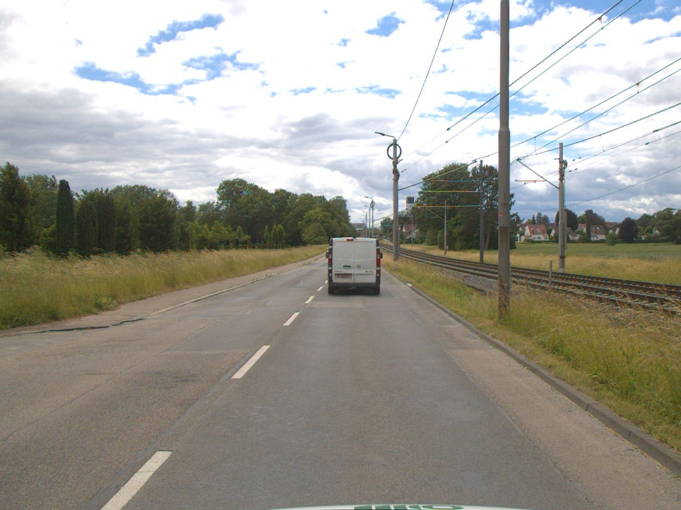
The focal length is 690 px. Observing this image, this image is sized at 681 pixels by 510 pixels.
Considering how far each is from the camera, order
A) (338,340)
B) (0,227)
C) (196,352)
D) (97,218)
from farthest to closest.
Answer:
(97,218) > (0,227) > (338,340) > (196,352)

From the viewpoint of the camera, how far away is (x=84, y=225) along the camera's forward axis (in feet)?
128

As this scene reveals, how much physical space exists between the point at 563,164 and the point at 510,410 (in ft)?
140

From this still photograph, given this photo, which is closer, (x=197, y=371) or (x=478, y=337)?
(x=197, y=371)

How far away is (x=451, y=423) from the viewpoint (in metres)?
6.31

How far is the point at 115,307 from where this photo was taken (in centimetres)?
1944

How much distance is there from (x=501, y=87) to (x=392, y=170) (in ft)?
111

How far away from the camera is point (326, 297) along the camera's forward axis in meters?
22.8

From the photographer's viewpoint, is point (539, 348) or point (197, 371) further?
point (539, 348)

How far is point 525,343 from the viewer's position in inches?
413

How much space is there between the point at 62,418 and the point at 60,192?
3399cm

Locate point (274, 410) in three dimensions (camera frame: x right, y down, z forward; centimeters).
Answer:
(-63, 144, 668)

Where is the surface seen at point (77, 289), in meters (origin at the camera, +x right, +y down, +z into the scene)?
(-6.74, 0.85, 18.00)

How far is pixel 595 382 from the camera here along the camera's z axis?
24.9 feet

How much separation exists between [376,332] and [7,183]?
77.7 ft

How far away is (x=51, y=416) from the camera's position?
22.2ft

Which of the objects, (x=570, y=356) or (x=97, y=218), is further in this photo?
(x=97, y=218)

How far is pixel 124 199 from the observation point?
144ft

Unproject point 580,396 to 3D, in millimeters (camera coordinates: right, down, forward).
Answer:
(2472, 1390, 6987)

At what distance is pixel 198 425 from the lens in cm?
609

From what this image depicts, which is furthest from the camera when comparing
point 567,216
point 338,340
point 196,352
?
point 567,216

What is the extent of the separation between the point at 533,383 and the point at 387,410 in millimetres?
2214

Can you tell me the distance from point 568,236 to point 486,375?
1579 inches
